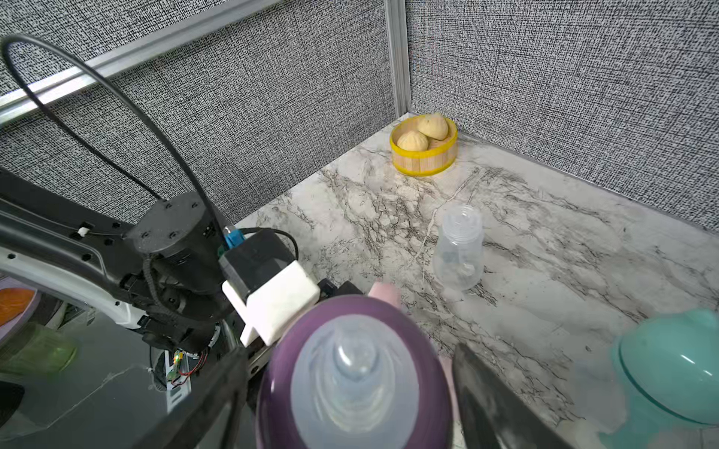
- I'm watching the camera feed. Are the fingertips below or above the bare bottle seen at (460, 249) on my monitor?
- Below.
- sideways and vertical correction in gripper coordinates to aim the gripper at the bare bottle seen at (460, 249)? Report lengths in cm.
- Right 15.1 cm and down 10.5 cm.
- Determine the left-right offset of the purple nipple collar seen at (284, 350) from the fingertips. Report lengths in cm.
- Left 2.4 cm.
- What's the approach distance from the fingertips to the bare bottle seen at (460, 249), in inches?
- 9.3 in.
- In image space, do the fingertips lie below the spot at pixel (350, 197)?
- Yes.
